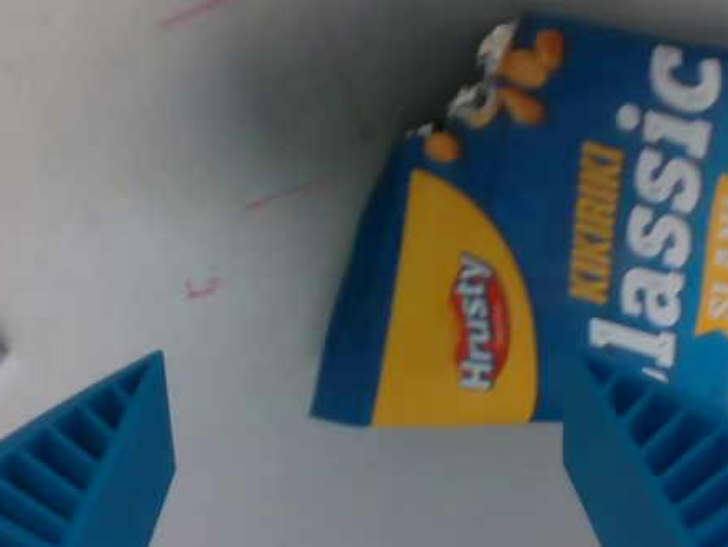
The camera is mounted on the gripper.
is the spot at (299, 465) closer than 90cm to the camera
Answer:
Yes
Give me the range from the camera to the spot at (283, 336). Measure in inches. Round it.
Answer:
14in
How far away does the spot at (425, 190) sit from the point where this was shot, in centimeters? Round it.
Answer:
31cm
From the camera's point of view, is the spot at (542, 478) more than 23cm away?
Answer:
Yes
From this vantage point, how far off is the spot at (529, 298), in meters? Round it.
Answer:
0.32m
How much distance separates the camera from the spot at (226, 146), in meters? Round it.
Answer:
0.34m
